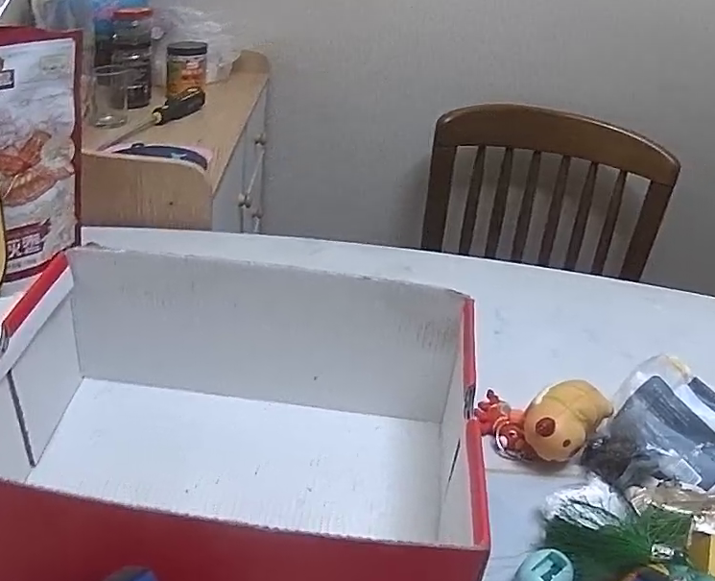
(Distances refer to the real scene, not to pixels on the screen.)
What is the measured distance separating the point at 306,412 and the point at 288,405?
13 mm

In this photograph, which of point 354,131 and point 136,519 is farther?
point 354,131

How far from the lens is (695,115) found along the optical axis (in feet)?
3.44

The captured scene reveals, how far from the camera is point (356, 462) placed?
42.1cm

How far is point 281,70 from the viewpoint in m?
1.19

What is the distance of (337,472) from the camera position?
41.4cm

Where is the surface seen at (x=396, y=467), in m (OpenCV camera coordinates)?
(0.023, 0.107, 0.420)

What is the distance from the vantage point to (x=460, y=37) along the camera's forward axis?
1.11m

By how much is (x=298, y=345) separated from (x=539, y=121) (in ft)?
2.57

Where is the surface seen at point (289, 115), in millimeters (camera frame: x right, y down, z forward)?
(-122, -310, 1221)

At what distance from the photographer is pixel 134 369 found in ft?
1.51

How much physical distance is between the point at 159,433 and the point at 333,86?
881 millimetres

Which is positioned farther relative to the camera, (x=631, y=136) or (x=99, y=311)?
(x=631, y=136)

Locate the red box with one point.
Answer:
[222, 571]

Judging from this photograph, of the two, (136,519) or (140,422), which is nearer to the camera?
(136,519)

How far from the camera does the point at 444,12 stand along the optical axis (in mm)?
1091

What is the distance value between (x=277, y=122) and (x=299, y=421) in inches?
34.53

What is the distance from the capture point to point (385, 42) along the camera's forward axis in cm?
114.0
